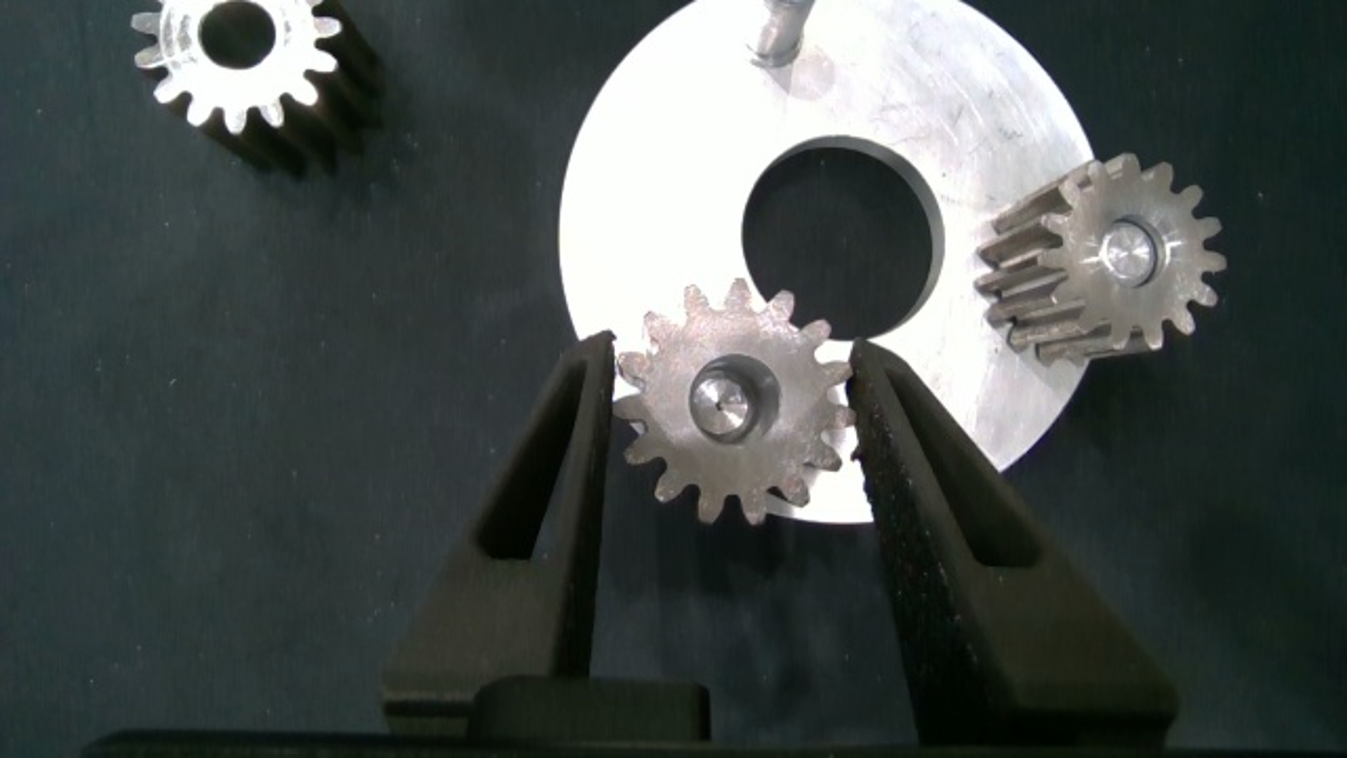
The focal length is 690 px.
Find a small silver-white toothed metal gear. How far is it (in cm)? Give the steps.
Location: (1101, 260)
Endpoints: (1084, 165), (1114, 354)
Apparent size = √((1114 - 1084)² + (354 - 165)²) = 191 px
Physical size ≈ 4.0 cm
Depth = focal length · physical size / apparent size = 690 · 4.0 / 191 = 14.5 cm
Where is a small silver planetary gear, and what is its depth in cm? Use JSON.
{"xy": [274, 64], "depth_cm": 13.9}
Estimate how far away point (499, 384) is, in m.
0.162
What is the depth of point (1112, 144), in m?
0.179
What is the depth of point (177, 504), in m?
0.155
